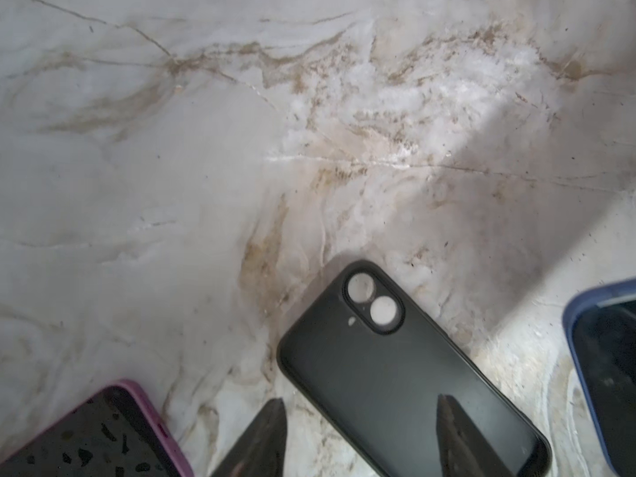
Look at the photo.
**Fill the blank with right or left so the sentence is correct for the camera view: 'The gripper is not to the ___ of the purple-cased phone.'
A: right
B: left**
B

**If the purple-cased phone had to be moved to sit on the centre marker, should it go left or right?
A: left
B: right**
B

